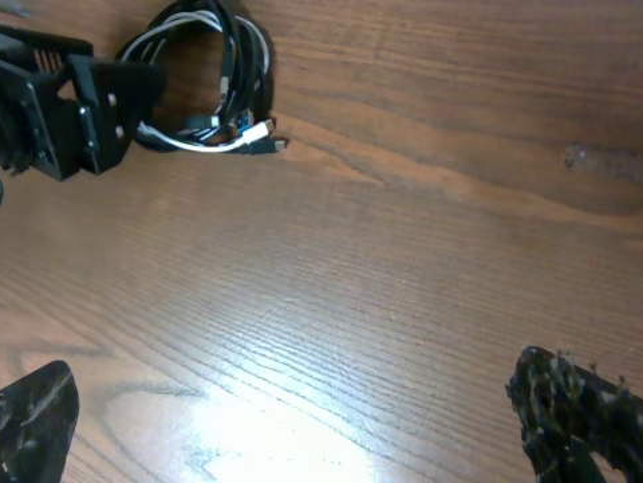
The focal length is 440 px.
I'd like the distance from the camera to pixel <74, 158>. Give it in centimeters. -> 24.8 cm
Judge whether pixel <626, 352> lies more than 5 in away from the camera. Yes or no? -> Yes
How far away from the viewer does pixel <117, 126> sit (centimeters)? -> 25.5 cm
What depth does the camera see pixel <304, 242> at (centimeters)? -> 30.2 cm
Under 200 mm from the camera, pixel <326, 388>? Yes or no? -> No
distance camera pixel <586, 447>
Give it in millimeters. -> 79 mm
